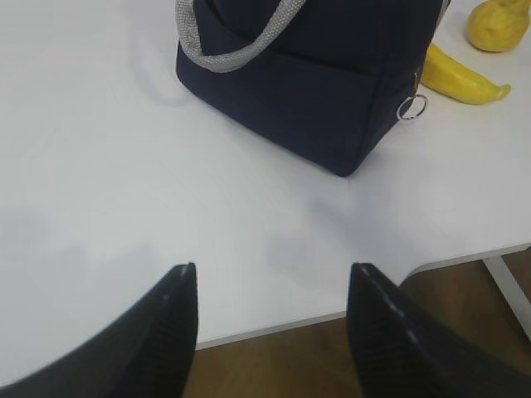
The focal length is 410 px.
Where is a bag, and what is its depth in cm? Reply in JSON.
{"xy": [315, 90], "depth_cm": 30.4}
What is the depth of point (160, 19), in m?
0.499
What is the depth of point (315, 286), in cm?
29.4
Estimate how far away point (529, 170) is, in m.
0.390
